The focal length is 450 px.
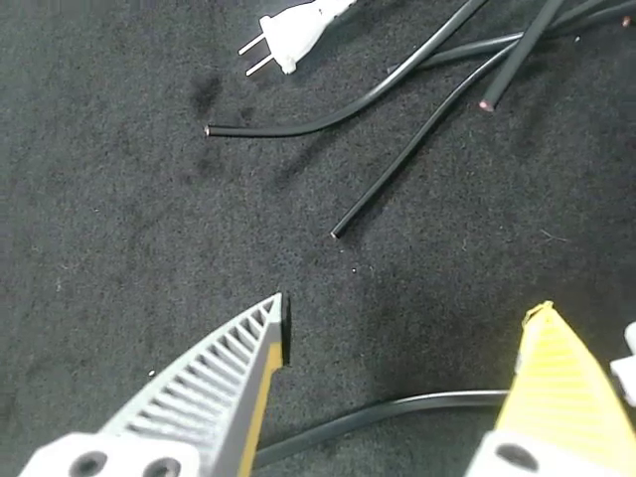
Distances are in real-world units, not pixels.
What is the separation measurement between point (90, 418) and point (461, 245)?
0.203 meters

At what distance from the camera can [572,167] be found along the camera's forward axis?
17.5 cm

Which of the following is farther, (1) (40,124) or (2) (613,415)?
(1) (40,124)

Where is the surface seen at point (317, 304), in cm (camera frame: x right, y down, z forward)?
(0.0, 2.9, 20.4)

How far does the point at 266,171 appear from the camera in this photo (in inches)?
9.09

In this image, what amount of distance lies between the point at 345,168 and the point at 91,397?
0.177 m

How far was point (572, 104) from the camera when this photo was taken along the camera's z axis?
0.599 ft

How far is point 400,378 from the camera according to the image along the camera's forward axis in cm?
18.2

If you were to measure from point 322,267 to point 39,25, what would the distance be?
0.336m

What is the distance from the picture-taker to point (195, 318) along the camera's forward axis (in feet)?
0.736

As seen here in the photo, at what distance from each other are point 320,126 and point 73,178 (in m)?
0.172

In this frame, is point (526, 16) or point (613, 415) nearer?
point (613, 415)

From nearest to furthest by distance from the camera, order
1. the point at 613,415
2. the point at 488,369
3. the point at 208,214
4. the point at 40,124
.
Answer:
the point at 613,415 → the point at 488,369 → the point at 208,214 → the point at 40,124

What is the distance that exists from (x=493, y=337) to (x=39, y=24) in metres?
0.412

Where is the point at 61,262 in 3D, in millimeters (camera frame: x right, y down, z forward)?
(-155, 13, 272)

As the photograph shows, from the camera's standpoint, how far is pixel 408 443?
174 mm

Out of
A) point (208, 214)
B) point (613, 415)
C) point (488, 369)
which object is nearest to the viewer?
point (613, 415)

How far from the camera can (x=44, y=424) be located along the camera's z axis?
9.57 inches

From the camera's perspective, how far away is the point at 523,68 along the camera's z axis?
195 millimetres

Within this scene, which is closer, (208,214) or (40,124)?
(208,214)

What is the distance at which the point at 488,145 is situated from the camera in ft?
0.633

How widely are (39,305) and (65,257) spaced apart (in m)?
0.032

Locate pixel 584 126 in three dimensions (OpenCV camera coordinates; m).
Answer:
(0.105, -0.045, 0.178)
